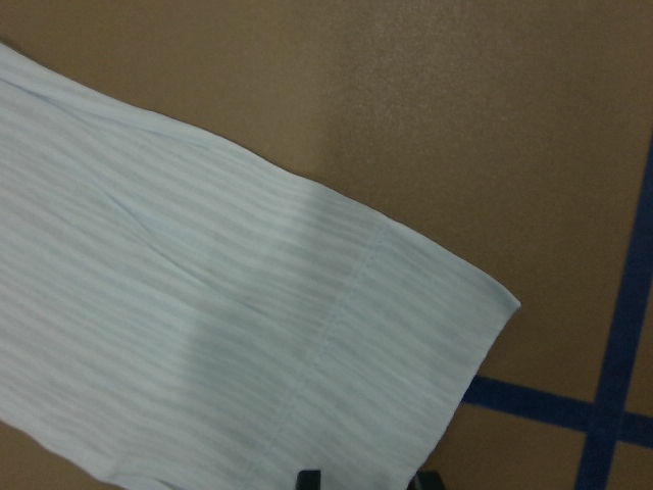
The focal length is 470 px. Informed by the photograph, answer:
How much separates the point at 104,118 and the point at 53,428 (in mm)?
110

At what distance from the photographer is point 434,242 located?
160mm

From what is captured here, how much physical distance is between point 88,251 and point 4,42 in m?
0.084

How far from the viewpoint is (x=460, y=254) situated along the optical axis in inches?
6.30

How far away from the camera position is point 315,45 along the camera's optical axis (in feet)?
0.548

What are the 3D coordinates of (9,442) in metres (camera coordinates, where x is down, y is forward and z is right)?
(0.069, 0.163, -0.111)

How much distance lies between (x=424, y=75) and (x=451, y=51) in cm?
1.2

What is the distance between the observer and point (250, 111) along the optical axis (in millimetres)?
166

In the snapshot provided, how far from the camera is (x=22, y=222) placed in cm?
16.7

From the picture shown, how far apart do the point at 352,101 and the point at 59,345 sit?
0.437 ft

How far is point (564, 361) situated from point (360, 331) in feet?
0.224

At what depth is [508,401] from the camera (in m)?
0.157

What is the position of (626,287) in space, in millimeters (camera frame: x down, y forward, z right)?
(15, 157, 100)

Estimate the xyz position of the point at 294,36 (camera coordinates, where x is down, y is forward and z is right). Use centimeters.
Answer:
(-7.4, 16.8, -1.2)

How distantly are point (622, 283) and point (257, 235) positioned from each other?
0.407 ft

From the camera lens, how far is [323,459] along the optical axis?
0.158 m

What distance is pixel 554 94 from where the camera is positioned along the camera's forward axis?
163mm

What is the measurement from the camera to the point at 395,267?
161 millimetres
